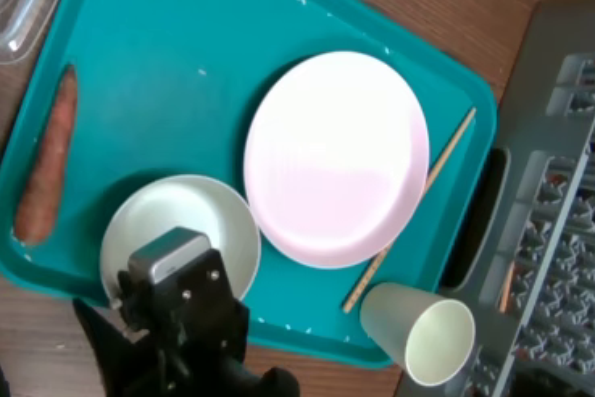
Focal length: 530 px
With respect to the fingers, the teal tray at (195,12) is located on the left.
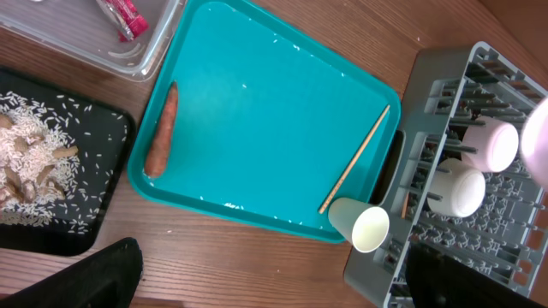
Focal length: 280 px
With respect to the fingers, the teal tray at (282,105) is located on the right.
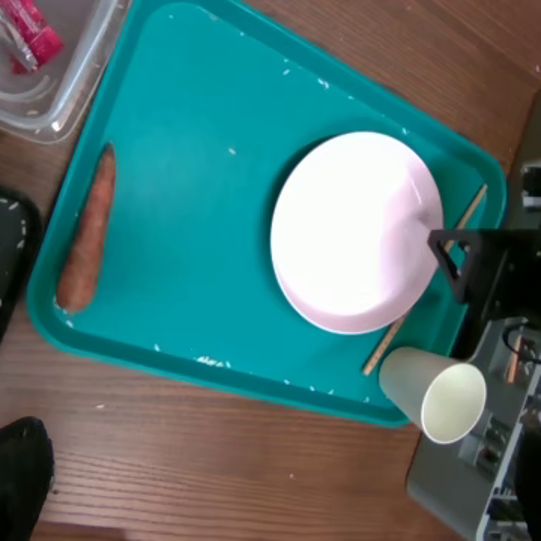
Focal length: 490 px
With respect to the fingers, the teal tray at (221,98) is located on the left.
